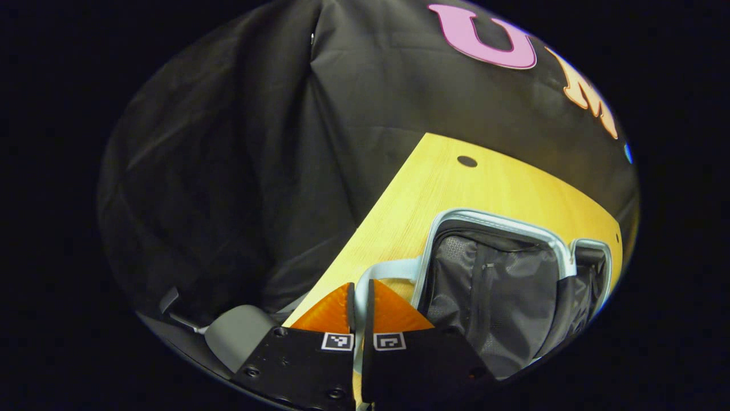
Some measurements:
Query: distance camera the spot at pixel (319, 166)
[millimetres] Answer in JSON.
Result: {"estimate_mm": 594}
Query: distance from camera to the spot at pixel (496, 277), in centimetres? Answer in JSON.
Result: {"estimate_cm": 16.3}
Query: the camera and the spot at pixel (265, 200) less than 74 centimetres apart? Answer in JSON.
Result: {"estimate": true}
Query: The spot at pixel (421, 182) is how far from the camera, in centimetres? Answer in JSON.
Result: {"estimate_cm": 31.6}
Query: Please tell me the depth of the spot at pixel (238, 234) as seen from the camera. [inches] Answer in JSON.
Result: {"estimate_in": 18.3}
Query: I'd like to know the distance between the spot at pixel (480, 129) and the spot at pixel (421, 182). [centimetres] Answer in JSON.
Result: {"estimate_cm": 33.1}
